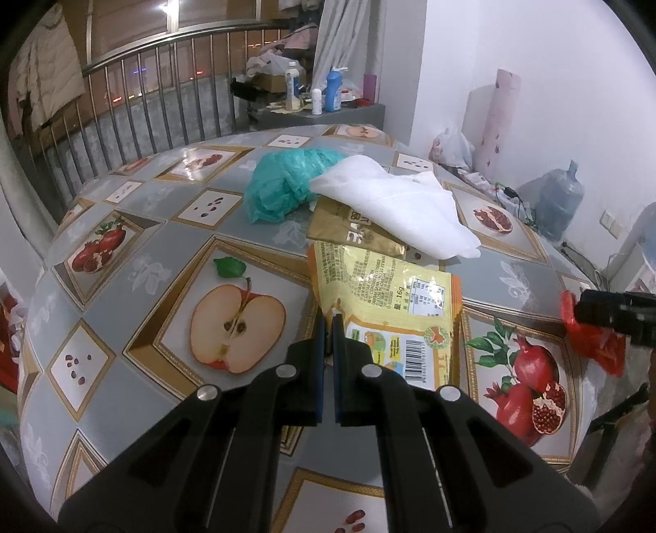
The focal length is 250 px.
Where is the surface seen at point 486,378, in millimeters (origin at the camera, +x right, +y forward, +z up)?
(101, 125, -76)

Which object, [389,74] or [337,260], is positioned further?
[389,74]

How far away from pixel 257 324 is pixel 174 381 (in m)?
0.068

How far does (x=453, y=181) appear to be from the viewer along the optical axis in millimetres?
318

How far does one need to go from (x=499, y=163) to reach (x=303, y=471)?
1681mm

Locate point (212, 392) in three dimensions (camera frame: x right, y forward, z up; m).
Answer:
(-0.036, 0.063, -0.040)

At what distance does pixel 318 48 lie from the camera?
3.323ft

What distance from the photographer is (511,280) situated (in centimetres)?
18.6

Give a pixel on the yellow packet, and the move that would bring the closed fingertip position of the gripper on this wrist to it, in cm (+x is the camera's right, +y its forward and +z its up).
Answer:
(390, 303), offset (3.7, 1.7, 0.9)

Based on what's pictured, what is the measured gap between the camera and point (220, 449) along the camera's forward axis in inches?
1.98

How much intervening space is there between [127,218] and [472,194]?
452mm

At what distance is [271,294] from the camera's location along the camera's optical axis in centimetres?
17.2

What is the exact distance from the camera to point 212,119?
178.7cm

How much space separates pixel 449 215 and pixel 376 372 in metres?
0.155

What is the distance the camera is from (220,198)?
0.260m

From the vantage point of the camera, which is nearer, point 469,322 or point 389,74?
point 469,322

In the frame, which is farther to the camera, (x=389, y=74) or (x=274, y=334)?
(x=389, y=74)

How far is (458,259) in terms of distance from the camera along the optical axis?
0.665 feet
